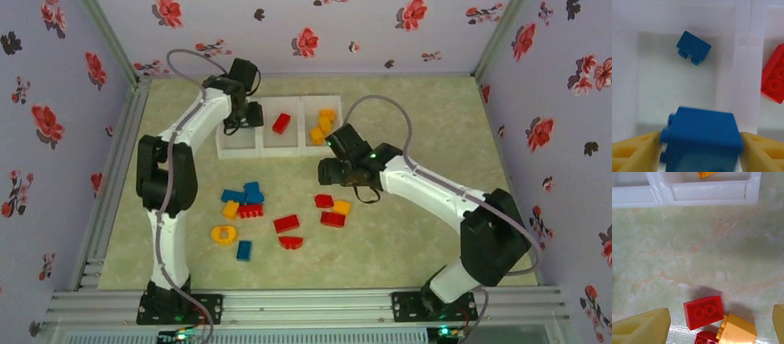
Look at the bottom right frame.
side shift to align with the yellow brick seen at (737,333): 0.8 inches right
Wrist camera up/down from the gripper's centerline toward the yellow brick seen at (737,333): Down
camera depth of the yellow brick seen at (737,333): 6.5 inches
